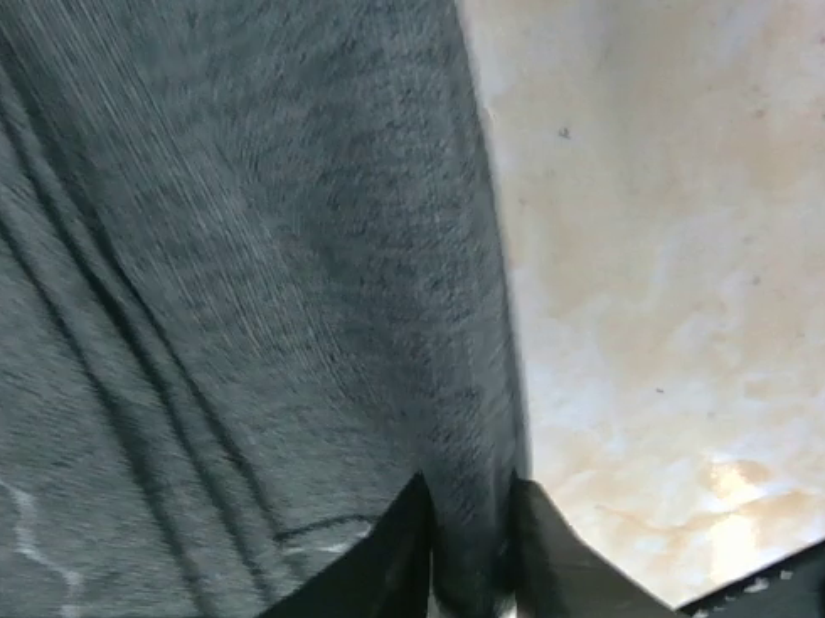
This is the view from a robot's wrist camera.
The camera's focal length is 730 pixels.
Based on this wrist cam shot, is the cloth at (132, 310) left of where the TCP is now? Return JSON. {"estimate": true}
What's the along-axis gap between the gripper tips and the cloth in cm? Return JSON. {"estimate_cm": 2.3}
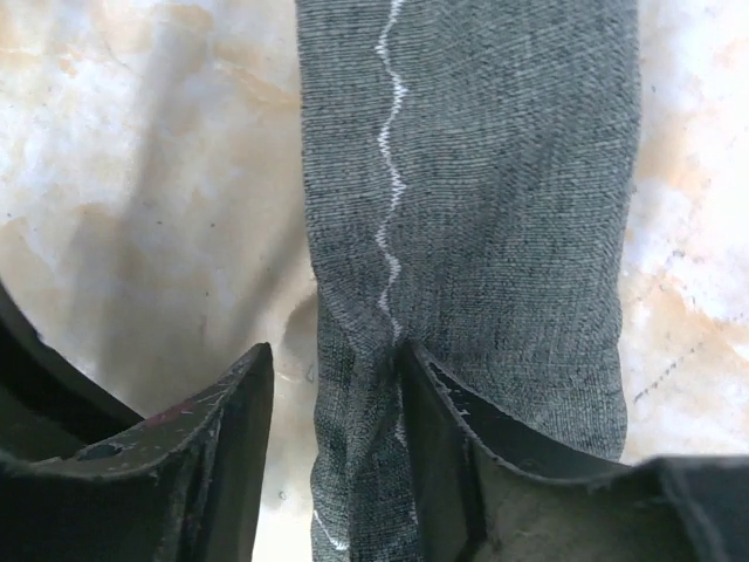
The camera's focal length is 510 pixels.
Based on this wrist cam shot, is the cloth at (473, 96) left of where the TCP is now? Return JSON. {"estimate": false}
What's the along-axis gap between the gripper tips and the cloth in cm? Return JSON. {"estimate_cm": 4.0}
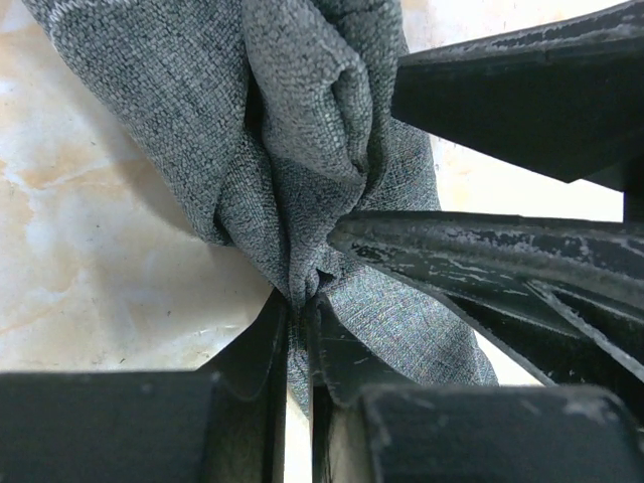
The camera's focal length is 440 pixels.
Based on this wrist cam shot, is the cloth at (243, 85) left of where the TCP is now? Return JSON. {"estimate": true}
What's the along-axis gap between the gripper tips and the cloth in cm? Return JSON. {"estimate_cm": 1.3}
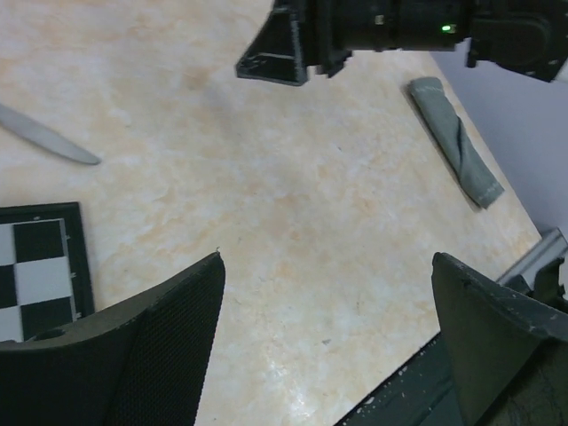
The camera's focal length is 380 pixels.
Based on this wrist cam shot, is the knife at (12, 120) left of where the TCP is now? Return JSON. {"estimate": true}
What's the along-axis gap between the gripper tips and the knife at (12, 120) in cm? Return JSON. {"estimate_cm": 22.6}
